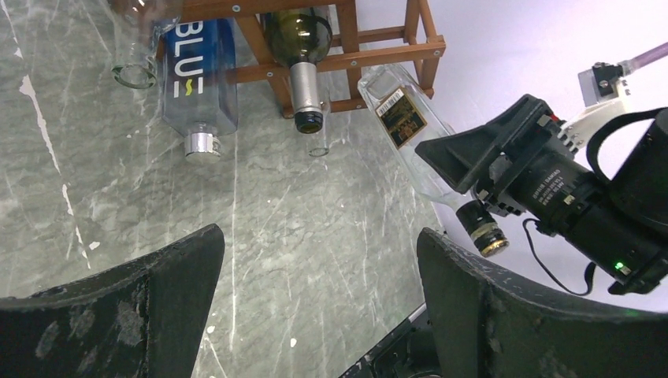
Tapping the blue bottle at (200, 112) on its right edge sends it which way, toward the centre or away from the centre of the image?

away from the centre

Splitting the image down the middle, would the right piece hold more or less of the blue bottle at (200, 112) than the left piece?

less

